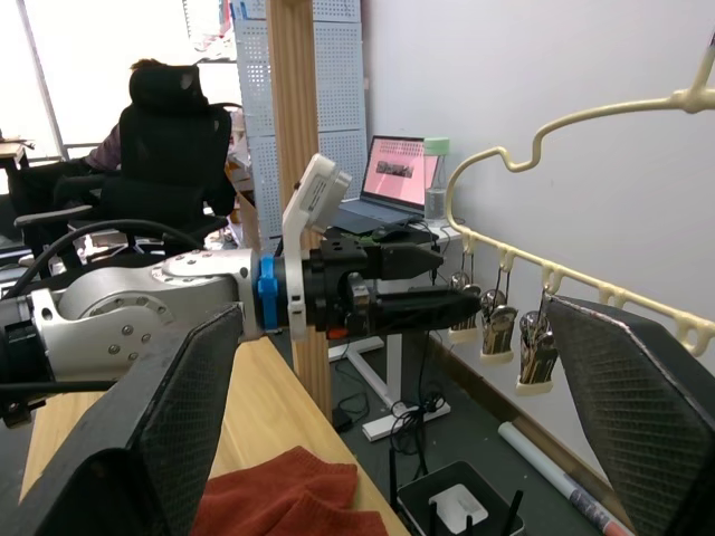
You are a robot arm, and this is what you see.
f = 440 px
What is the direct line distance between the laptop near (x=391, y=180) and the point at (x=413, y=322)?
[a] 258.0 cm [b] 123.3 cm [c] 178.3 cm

[b]

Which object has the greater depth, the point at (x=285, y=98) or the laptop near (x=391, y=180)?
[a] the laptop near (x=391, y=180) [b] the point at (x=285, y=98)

[a]

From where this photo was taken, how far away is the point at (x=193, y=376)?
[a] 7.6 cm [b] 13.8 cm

[a]

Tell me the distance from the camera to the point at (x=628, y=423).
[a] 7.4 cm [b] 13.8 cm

[a]

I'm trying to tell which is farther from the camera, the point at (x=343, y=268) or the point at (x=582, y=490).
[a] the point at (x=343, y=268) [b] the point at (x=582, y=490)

[b]

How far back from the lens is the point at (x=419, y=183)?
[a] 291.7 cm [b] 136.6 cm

[b]

